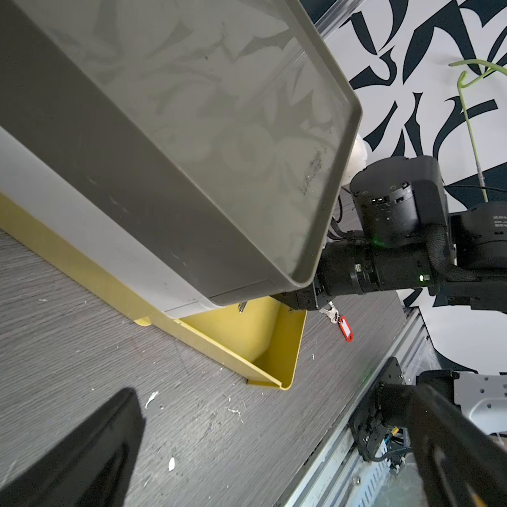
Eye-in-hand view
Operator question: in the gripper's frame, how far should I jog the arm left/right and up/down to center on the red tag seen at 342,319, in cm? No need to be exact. 13 centimeters to the right, 26 centimeters down
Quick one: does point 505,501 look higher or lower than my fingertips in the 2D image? lower
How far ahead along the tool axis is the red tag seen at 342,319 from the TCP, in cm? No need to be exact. 34 centimeters
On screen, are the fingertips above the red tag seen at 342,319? no
